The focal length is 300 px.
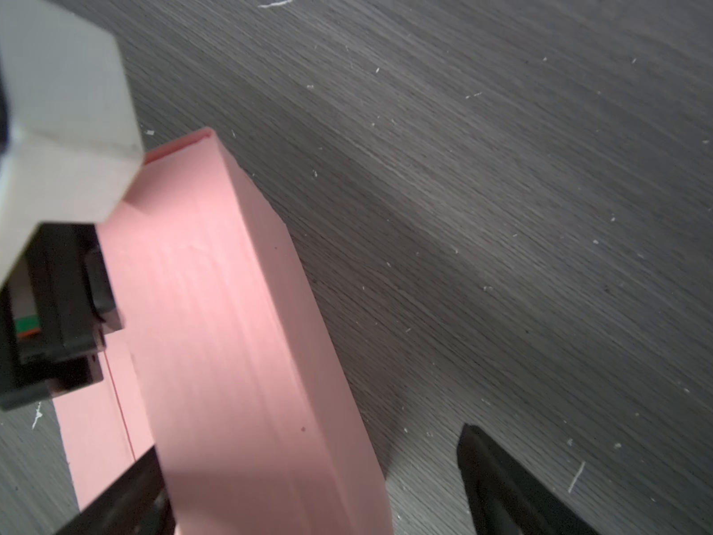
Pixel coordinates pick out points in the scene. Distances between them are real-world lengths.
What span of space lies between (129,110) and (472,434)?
117mm

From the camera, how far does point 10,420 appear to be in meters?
0.179

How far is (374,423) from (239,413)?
0.382 ft

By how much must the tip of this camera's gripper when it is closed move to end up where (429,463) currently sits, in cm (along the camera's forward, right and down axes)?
(7.3, 5.0, 4.8)

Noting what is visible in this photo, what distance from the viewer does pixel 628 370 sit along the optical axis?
16.7 cm

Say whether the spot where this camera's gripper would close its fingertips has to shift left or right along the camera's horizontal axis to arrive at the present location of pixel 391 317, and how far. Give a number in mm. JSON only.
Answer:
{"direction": "right", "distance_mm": 30}

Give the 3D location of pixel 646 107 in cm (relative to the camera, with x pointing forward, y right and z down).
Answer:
(17.7, 15.2, -7.9)

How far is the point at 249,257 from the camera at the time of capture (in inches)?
2.91

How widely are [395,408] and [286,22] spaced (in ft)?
0.771

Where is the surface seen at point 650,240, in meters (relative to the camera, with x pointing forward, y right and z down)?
(0.172, 0.150, -0.013)

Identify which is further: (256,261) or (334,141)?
(334,141)

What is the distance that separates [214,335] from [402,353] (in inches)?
4.75

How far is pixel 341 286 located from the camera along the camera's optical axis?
0.177 m

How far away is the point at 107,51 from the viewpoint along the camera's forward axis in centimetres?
5.6

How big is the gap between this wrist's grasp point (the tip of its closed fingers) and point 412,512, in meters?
0.110

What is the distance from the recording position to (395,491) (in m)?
0.166

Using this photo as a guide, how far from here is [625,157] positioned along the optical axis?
0.577 feet

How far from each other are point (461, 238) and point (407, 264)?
0.033m

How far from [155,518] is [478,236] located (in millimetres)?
175

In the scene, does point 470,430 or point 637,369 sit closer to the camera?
point 470,430

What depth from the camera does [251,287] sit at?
7.3 cm

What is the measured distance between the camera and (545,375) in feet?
0.551

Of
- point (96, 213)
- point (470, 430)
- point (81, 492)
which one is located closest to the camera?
point (96, 213)

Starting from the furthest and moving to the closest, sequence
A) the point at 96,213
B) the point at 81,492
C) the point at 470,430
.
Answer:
the point at 81,492 > the point at 470,430 > the point at 96,213

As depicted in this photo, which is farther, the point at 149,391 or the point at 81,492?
the point at 81,492

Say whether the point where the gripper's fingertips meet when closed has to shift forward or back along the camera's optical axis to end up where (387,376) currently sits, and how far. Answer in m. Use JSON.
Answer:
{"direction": "forward", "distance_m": 0.078}

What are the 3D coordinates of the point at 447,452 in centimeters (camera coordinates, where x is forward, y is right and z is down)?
(16.7, 4.8, 9.3)
